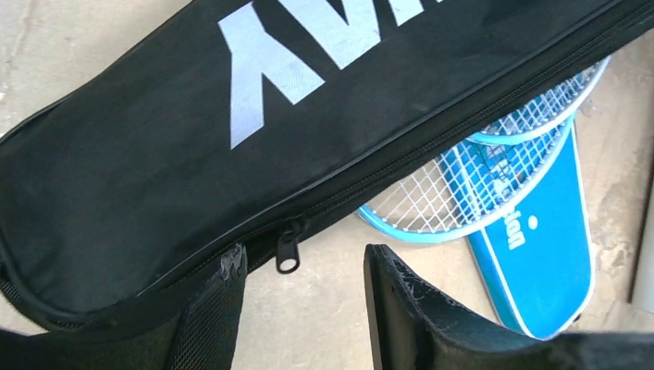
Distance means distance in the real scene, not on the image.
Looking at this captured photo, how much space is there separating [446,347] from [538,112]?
25.8cm

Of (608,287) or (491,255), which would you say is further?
(608,287)

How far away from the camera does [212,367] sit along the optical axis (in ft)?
0.318

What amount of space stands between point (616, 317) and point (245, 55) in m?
0.445

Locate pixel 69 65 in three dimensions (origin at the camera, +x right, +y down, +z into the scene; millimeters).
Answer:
(-112, -52, 173)

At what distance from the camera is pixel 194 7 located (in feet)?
0.547

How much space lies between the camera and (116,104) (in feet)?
0.517

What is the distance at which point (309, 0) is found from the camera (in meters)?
0.162

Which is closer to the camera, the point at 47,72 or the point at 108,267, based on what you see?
the point at 108,267

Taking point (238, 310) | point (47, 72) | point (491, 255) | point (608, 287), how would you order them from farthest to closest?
point (608, 287) > point (491, 255) > point (47, 72) > point (238, 310)

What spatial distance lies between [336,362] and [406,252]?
83 millimetres

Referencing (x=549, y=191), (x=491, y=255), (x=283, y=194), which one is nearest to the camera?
(x=283, y=194)

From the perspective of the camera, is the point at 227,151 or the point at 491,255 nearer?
the point at 227,151

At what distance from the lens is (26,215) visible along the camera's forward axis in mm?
151

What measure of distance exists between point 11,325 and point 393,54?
0.640 feet

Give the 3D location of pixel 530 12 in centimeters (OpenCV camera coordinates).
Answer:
(8.0, -6.8, 15.4)

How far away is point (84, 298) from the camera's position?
5.60 inches

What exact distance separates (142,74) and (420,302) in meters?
0.138

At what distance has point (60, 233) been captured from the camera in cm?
14.8

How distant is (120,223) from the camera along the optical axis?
0.481 ft

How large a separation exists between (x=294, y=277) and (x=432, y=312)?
15.1cm

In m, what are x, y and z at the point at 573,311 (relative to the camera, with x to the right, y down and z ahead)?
(0.202, 0.104, 0.319)

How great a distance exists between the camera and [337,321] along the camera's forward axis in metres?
0.244
